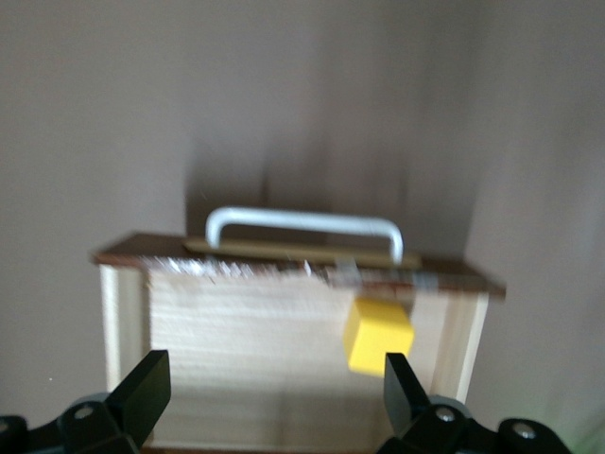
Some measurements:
What distance is the surface at (357,306) from the camera at, in mm?
Answer:
356
How far does the surface at (214,407) sit from the surface at (224,208), in mm?
Answer:
228
In this picture, how far from the camera is the surface at (138,218), in mm?
Answer:
452
Please report the distance between the lens and the surface at (586,96). Report lengths in mm.
Answer:
419
camera to the surface at (150,376) distance pls
Report lengths in mm.
Answer:
131
